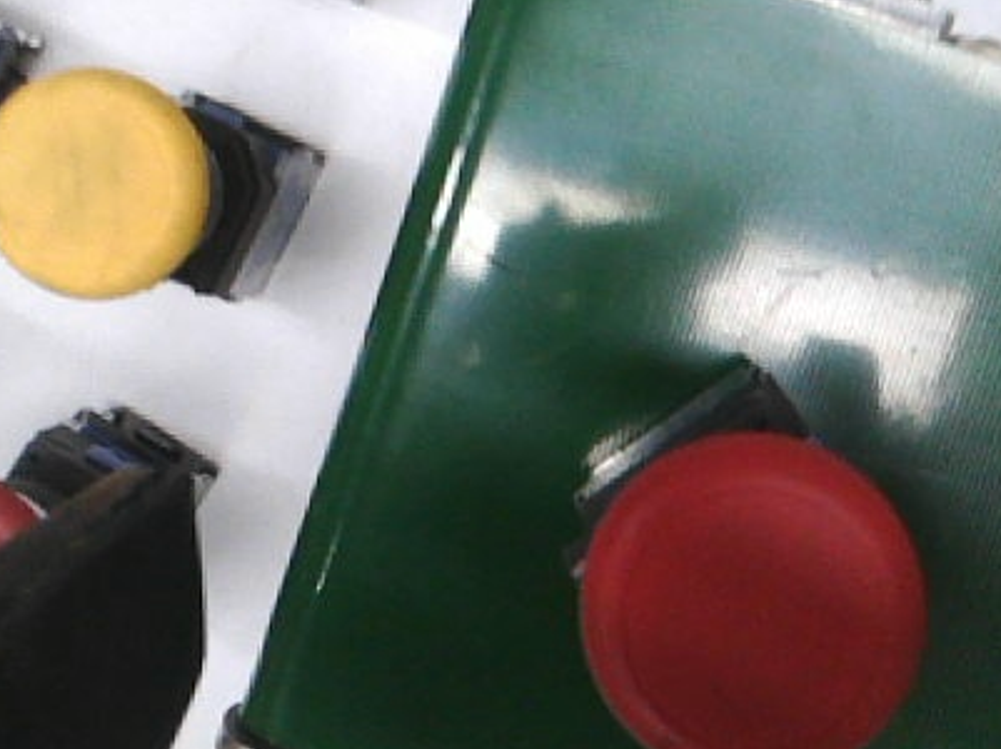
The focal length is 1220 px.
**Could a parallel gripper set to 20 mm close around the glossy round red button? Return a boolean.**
False

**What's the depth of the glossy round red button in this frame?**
142 mm

